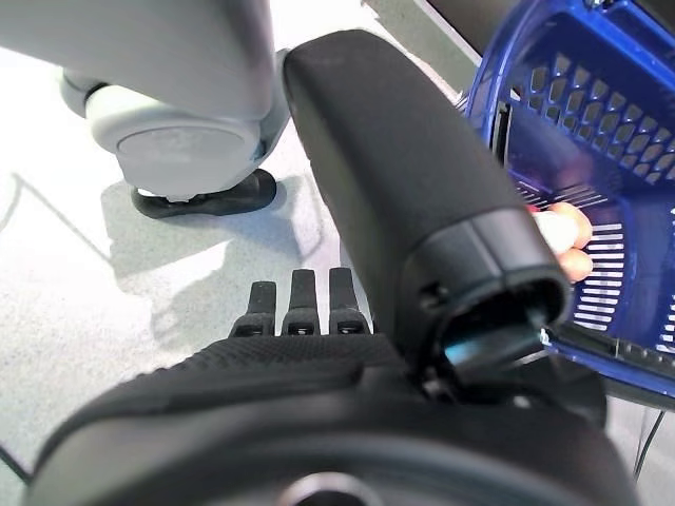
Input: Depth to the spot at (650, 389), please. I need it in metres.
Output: 0.242m.
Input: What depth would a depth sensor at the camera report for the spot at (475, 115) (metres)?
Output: 0.224m.
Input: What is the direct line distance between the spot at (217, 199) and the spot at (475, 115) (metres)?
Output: 0.346m.
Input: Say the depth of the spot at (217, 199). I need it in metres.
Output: 0.449m.
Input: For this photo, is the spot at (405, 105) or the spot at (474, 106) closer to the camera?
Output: The spot at (405, 105).
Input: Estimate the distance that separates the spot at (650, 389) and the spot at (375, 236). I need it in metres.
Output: 0.315m.
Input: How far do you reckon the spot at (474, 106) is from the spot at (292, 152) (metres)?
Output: 0.332m.
